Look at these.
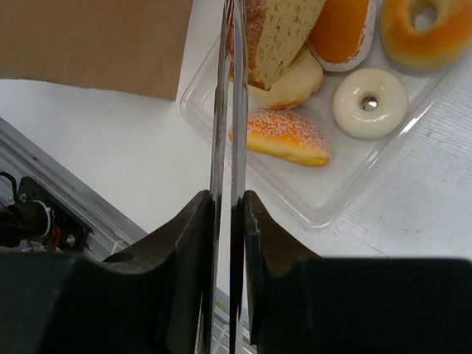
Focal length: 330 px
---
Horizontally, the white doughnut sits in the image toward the right.
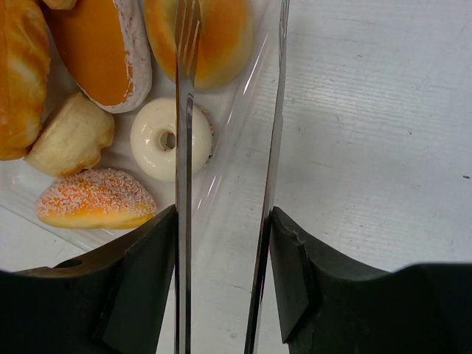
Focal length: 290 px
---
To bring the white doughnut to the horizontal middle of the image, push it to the right.
